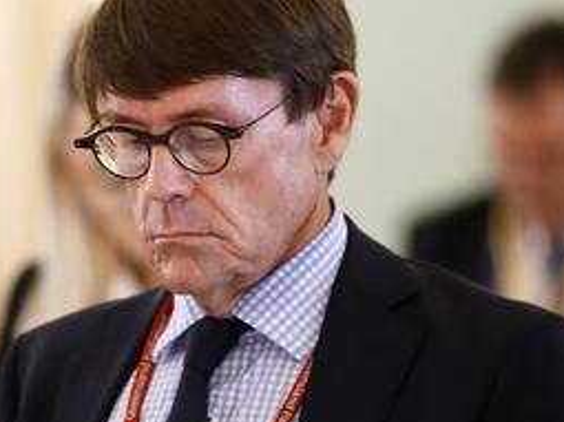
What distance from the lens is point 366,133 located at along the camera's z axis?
474 inches

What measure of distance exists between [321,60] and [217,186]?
0.55 ft

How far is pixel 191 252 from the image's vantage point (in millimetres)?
4948

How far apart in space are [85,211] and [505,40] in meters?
1.88

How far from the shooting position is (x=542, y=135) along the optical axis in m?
11.7

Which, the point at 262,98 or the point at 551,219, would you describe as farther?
the point at 551,219

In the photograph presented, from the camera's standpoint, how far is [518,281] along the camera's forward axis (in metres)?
11.9

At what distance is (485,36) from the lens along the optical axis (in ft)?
38.9

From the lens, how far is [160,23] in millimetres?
4831

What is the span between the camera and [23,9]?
12770 mm

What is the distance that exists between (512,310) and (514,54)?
6.73 m

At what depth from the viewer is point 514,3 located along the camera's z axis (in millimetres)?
11839

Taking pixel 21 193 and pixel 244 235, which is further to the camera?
pixel 21 193

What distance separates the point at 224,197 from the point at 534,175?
684 cm

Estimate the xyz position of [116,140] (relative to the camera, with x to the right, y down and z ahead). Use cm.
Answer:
(-17, -7, 493)

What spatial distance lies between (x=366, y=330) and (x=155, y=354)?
0.39 m

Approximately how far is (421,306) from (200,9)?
442 mm

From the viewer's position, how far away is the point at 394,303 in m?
5.02

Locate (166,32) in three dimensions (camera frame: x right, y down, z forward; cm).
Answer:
(-12, -18, 482)

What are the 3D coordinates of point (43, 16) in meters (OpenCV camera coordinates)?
(-0.63, -0.52, 12.78)

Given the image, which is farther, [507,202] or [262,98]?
[507,202]
